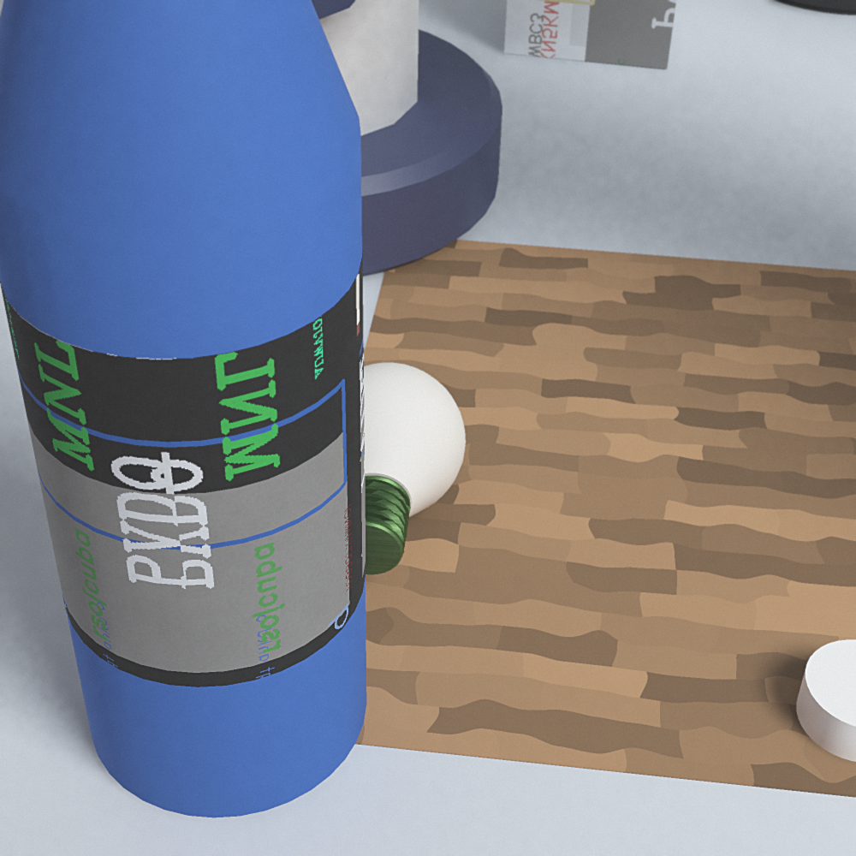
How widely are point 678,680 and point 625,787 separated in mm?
32

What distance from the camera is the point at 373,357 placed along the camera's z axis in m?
0.412

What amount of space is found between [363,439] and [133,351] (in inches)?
2.33

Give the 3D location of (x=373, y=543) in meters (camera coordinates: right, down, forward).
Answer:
(-0.012, 0.026, 0.321)

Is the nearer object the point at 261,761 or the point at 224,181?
the point at 224,181

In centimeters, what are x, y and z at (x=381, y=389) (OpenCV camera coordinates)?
(-1.1, -0.9, 33.8)

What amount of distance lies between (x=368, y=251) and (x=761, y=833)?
0.714 ft

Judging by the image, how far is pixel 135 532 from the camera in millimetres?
240

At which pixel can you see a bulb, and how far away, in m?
[405,454], 0.333 m

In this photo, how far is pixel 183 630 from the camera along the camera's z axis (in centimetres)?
25.4

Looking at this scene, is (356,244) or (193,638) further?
(193,638)

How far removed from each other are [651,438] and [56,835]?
0.186 m

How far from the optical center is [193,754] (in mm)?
276

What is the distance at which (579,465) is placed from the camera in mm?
377

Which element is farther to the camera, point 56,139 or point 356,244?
point 356,244

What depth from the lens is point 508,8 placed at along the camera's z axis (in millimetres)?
563

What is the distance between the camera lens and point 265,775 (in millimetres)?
283

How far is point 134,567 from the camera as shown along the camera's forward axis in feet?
0.806
